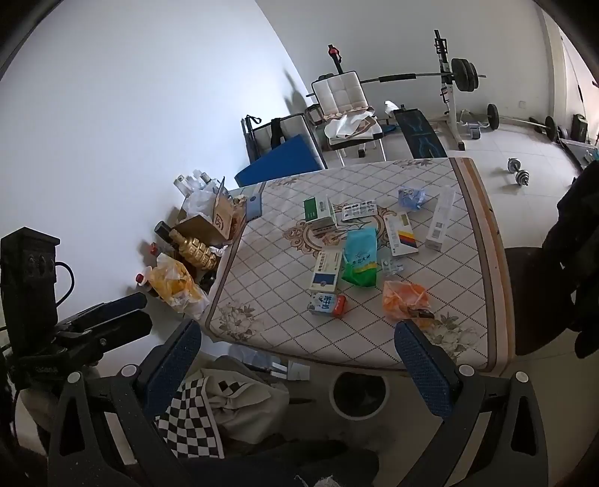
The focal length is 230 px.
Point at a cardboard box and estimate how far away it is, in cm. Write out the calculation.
Location: (319, 212)
Endpoints: (313, 196), (325, 232)
Apparent span = sqrt((325 - 313)^2 + (232 - 196)^2) = 38 px
Real span ≈ 11.3 cm
Distance = focal length * real span / apparent span = 230 * 11.3 / 38 = 68.4 cm
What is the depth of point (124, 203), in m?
0.68
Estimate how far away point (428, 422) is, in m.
0.76
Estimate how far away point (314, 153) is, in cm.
127.3
